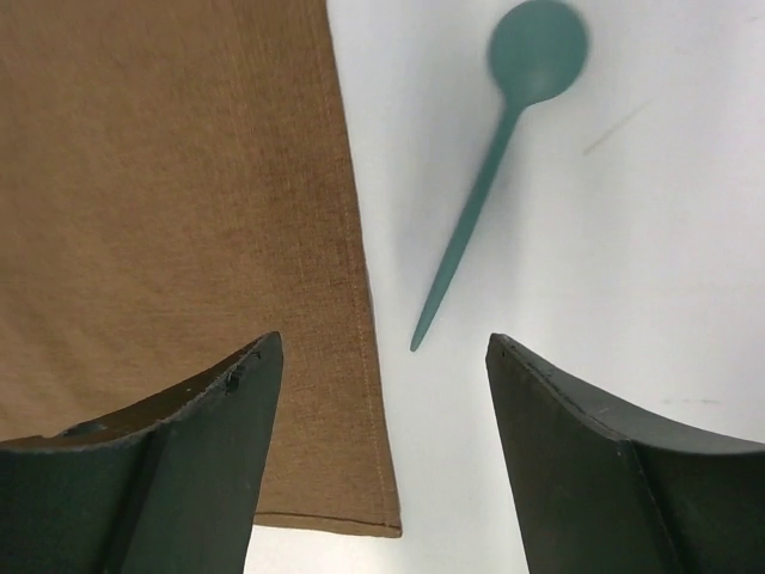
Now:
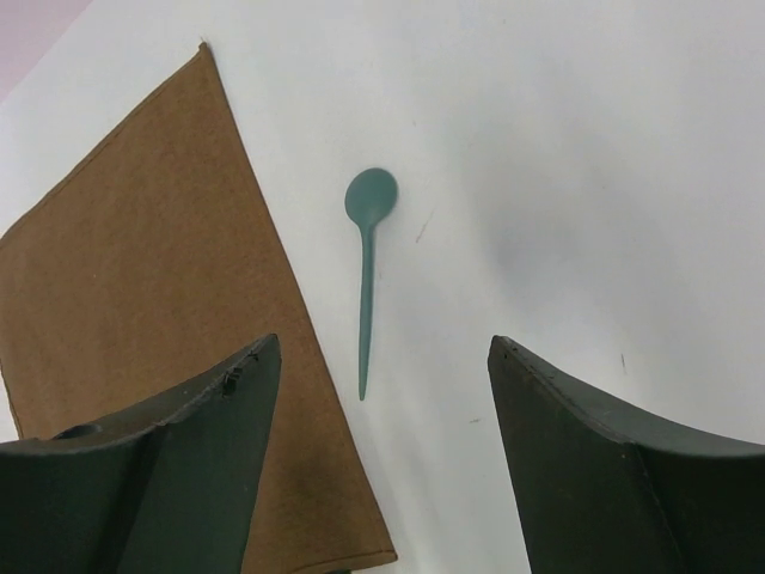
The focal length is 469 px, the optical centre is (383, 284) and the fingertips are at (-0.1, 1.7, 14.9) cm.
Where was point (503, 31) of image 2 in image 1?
out of view
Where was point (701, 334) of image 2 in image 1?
out of view
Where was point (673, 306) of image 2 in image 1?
out of view
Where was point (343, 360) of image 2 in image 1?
[402, 300]
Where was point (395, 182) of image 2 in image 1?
[591, 38]
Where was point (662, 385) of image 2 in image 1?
out of view
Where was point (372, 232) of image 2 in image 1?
[520, 114]
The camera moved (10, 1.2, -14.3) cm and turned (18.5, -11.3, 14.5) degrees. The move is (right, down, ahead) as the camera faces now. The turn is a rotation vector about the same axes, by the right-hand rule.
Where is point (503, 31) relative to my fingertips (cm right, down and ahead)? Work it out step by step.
In image 1: out of view, so can't triangulate
Depth by eye ≈ 31.4 cm
Right of the camera ≈ 8.2 cm
Down from the camera ≈ -17.1 cm
From the fingertips = (right, down, depth) − fingertips = (8.2, -17.1, 31.4) − (-0.1, 1.7, 14.9) = (8.3, -18.8, 16.5) cm
If I closed now, would that point be between the fingertips? no
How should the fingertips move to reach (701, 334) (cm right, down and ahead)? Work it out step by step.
In image 1: out of view, so can't triangulate
Depth by eye ≈ 26.7 cm
Right of the camera ≈ 18.5 cm
Down from the camera ≈ 2.9 cm
From the fingertips = (right, down, depth) − fingertips = (18.5, 2.9, 26.7) − (-0.1, 1.7, 14.9) = (18.6, 1.2, 11.8) cm
If I closed now, would that point be between the fingertips? no
